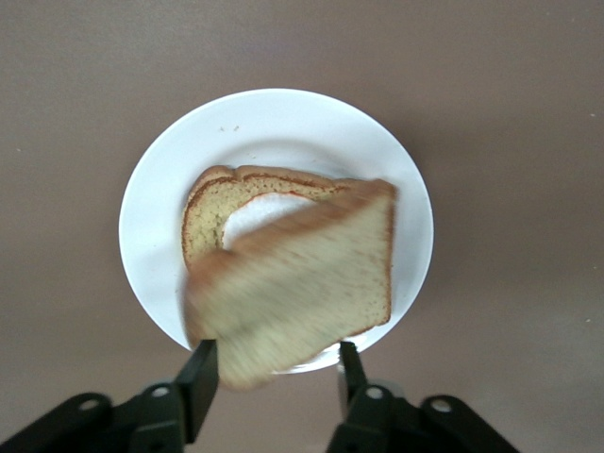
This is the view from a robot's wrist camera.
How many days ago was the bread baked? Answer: The photo can't show how long ago it was baked.
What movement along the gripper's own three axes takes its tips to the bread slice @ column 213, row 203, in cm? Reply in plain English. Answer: I can touch the bread slice @ column 213, row 203 with my fingertips by moving 5.0 cm to the left, 6.6 cm up and 9.4 cm forward.
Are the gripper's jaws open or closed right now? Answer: The gripper is open, with a clear gap between its two black fingers.
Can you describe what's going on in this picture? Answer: Two black gripper fingers reach in from the bottom toward a white plate on a brownish surface, where a blurry slice of bread sits tilted over another slice with something white and round-edged between them.
